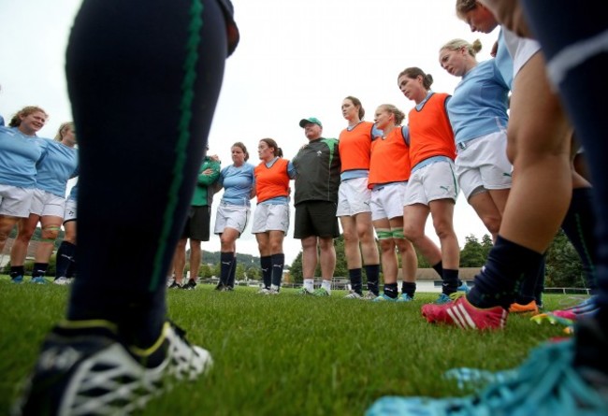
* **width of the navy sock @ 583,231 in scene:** 11 cm
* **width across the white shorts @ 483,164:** 41 cm
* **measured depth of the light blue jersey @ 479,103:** 308 cm
